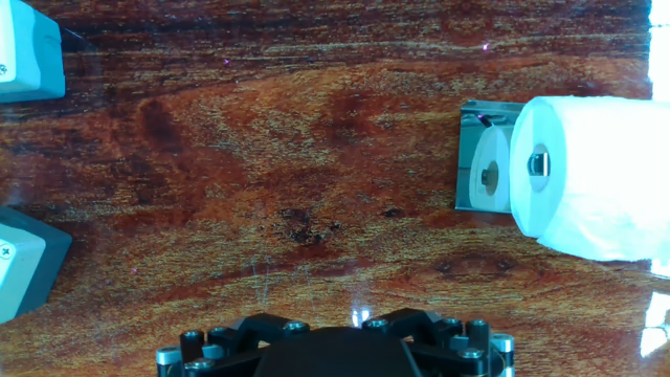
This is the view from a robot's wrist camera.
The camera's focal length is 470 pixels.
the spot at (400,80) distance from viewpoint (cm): 44.4
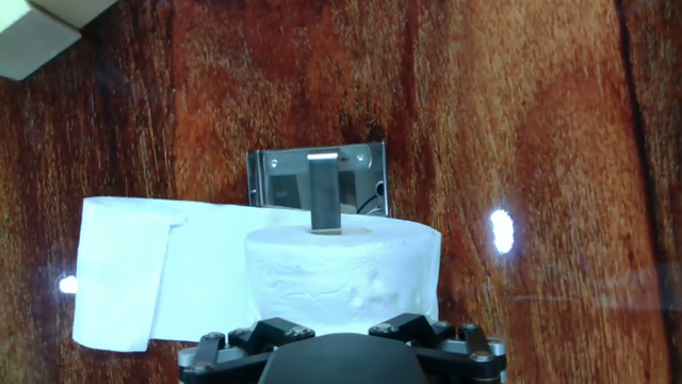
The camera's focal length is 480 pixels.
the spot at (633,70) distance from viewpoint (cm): 35.8
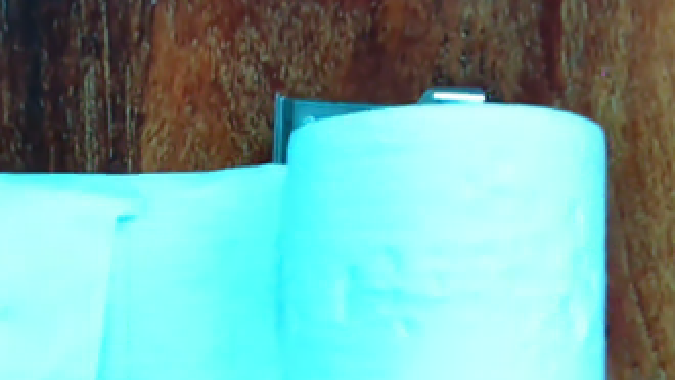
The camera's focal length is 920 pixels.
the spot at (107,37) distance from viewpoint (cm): 39.2
